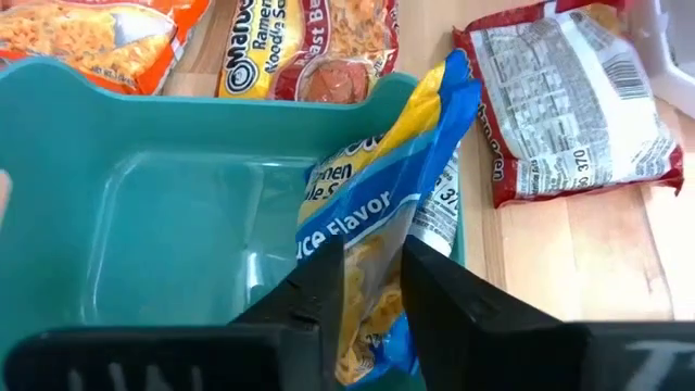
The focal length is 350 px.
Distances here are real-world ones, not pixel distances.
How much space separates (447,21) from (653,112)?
0.461 ft

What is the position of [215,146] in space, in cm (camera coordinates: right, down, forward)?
(-7.7, -2.8, 21.0)

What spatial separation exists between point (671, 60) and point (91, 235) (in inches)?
14.81

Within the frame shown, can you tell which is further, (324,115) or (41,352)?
(324,115)

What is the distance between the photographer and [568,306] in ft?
0.677

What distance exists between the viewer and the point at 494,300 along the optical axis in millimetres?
66

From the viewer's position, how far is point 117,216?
208mm

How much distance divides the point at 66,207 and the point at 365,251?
174 mm

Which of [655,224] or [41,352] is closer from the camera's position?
[41,352]

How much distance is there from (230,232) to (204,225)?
16mm

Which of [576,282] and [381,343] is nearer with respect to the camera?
[381,343]

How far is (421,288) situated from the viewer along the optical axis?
83 mm

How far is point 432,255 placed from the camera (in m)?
0.089

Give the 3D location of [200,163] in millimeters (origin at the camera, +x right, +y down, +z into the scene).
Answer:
(-89, -18, 217)

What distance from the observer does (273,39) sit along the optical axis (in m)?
0.219

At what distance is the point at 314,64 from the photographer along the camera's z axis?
0.687 feet

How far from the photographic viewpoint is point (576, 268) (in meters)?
0.212
